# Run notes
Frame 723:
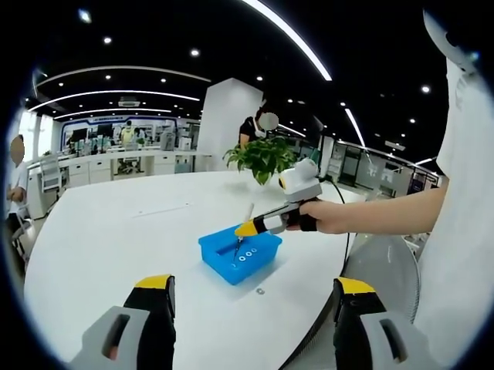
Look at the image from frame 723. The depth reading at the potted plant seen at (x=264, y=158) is 805 millimeters.
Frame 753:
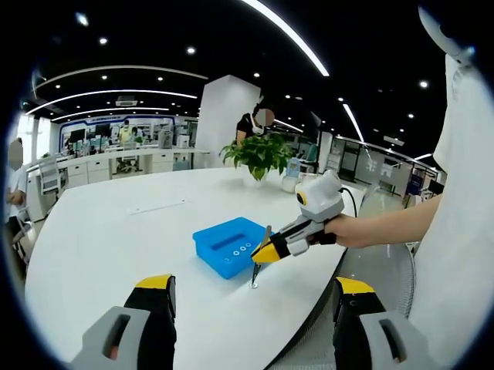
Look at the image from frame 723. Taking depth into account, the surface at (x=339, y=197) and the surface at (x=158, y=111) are 5971 millimeters apart.
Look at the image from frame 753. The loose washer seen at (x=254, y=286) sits 291 millimeters from the camera.
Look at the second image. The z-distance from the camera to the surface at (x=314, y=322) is 235 millimeters.
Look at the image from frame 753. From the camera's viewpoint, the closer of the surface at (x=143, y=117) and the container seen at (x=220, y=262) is the container seen at (x=220, y=262).
